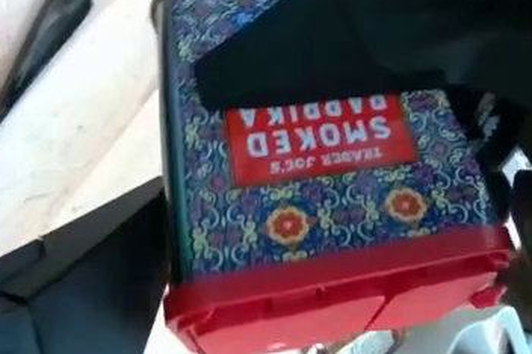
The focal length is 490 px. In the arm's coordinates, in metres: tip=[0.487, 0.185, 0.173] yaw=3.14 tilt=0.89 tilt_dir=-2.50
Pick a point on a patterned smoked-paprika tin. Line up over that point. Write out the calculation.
Patterned smoked-paprika tin: at (340, 235)
Spot straight below the gripper: (361, 199)
Error right in the picture ≈ -0.018 m
Error up in the picture ≈ -0.006 m
Picture right, in the arm's axes = (cos(yaw), sin(yaw)) = (cos(3.14), sin(3.14)) = (-1.000, 0.002)
Picture up, in the arm's axes = (-sin(yaw), cos(yaw)) = (-0.002, -1.000)
Move = error right × picture right + error up × picture up = -0.018 × (-1.000, 0.002) + (-0.006) × (-0.002, -1.000) = (0.018, 0.006) m
Target = tip + move = (0.487, 0.185) + (0.018, 0.006) = (0.505, 0.191) m
Length of the move = √(0.018² + 0.006²) = 0.019 m
Already lined up (within 0.02 m)? 0.019 < 0.02, so yes
